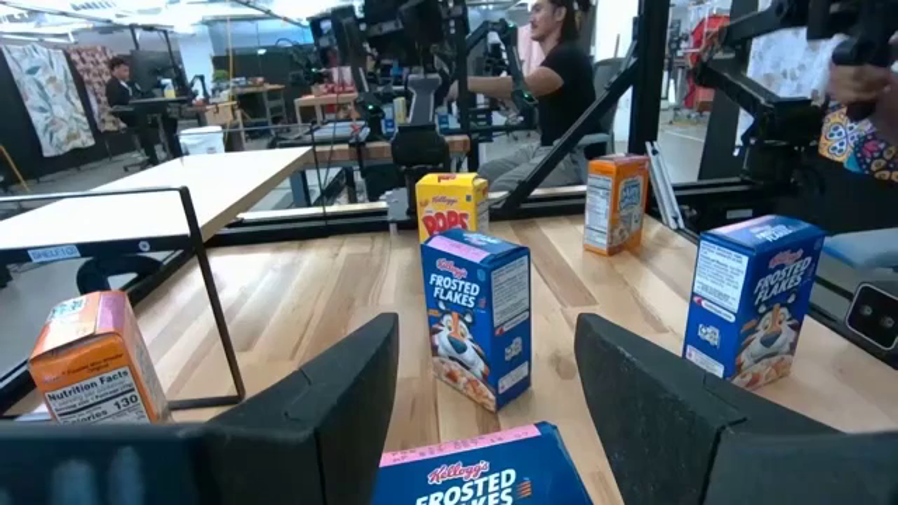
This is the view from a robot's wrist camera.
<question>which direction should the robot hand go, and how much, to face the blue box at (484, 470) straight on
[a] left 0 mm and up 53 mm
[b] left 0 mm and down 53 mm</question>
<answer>b</answer>
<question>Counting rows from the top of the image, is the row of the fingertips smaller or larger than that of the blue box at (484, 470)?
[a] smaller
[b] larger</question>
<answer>a</answer>
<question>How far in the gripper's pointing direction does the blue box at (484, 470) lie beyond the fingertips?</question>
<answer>10 mm.</answer>
